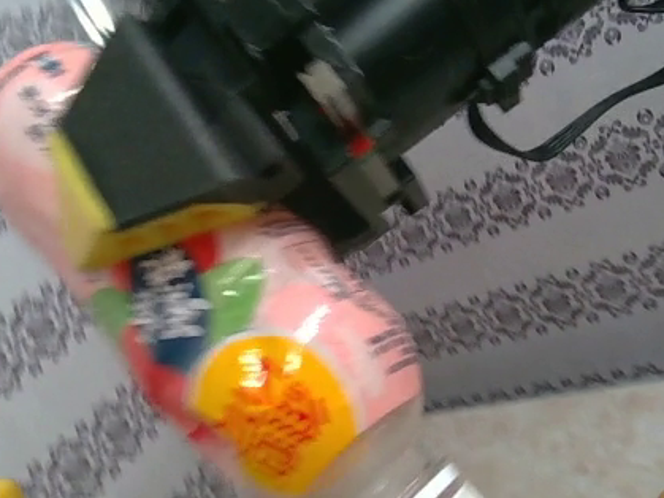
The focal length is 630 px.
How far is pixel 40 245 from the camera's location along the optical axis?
0.197 meters

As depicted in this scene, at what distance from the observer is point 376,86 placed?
0.174 metres

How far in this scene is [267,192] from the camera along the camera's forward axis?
0.164 m

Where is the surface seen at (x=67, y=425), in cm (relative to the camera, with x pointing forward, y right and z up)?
(61.2, -26.5, -17.7)

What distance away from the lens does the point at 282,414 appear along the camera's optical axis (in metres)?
0.151

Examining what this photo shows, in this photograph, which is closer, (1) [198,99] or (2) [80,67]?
(1) [198,99]

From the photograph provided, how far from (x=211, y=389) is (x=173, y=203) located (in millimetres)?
47

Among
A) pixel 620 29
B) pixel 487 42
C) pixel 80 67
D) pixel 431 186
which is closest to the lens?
pixel 487 42

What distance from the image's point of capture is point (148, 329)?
0.559 feet

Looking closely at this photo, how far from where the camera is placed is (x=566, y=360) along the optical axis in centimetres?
71.3

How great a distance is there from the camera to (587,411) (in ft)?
2.000

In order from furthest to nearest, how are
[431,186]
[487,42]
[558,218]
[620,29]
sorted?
[431,186], [558,218], [620,29], [487,42]

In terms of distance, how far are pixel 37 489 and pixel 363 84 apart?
0.570 metres

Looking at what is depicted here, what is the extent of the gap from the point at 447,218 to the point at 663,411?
290mm

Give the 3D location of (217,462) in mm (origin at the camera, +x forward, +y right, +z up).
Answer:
(162, -30, -57)

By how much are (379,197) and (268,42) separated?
6.3 centimetres

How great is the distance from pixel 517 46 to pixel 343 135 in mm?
58

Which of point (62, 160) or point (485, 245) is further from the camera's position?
point (485, 245)

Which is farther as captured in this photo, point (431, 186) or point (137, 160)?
point (431, 186)

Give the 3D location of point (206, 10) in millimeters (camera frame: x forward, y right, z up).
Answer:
(170, -33, 63)

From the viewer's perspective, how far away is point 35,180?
18.7cm

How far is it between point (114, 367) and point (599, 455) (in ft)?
1.629

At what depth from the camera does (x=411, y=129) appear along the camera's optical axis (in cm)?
18.6
